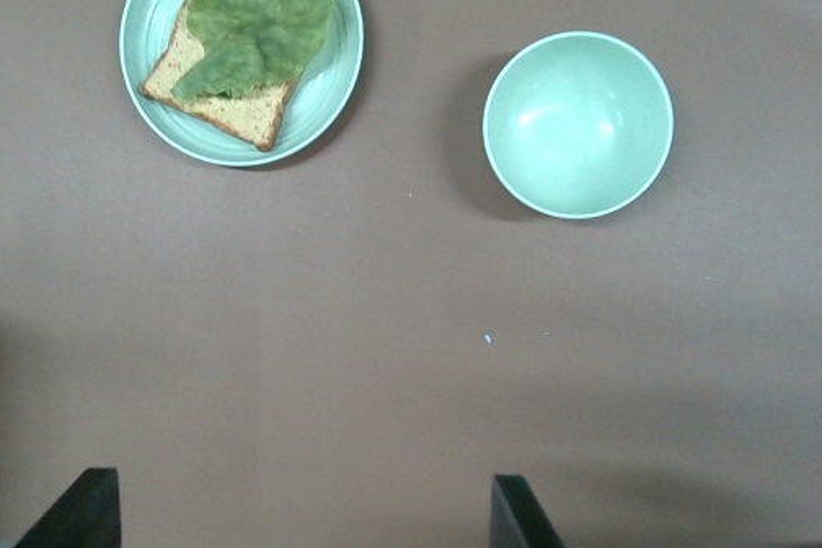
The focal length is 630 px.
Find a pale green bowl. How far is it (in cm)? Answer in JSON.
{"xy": [578, 124], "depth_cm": 49.8}
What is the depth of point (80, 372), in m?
0.555
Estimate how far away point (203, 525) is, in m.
0.552
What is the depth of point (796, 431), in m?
0.506
